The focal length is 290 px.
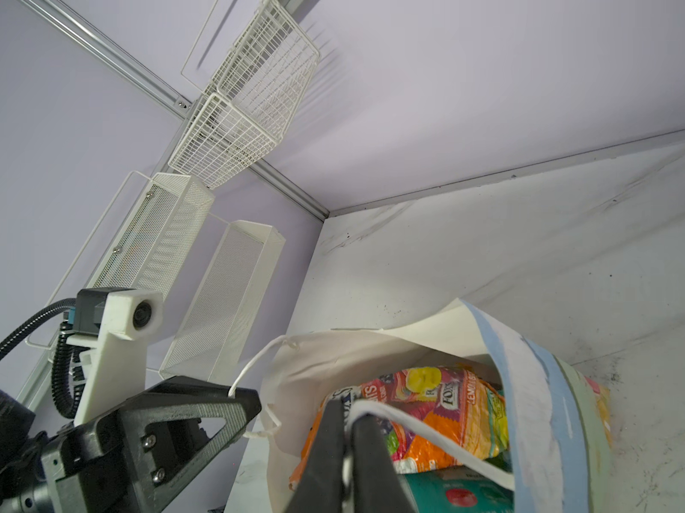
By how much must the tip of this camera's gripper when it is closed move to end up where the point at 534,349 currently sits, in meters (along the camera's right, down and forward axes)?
(0.092, -0.007, 0.041)

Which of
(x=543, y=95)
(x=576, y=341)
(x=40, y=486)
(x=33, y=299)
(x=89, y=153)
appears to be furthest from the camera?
(x=89, y=153)

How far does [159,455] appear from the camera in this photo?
0.636 ft

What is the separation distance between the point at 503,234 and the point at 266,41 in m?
0.433

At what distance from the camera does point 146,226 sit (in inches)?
22.31

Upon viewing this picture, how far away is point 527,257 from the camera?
1.299 feet

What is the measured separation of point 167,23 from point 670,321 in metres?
0.748

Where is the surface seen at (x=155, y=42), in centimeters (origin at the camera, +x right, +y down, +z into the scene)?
(-32.7, -35.3, 49.6)

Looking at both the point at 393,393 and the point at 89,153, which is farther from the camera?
the point at 89,153

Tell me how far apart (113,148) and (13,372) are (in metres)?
0.389

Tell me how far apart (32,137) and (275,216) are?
46.2 centimetres

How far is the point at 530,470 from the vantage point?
0.353 feet

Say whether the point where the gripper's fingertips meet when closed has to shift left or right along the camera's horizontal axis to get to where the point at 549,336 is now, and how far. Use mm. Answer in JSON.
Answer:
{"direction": "right", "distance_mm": 246}

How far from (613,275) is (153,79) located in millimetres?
817

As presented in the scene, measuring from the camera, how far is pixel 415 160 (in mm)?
543

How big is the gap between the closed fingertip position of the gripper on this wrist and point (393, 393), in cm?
12.2

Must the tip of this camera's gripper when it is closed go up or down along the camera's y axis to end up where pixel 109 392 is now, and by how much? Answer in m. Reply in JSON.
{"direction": "down", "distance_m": 0.039}

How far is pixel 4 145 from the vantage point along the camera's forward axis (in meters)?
0.464

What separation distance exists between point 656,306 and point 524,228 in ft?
0.530

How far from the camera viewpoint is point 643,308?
294mm

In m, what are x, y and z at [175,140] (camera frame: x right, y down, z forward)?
(-0.357, -0.234, 0.612)

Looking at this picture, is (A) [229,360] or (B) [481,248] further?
(A) [229,360]

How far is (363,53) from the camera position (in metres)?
0.391

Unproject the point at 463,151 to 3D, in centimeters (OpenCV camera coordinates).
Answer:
(20.6, -16.9, 48.5)

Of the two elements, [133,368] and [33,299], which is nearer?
[133,368]

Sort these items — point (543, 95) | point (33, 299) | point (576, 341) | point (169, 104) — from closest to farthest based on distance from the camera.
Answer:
point (576, 341), point (543, 95), point (33, 299), point (169, 104)

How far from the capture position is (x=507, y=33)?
12.37 inches
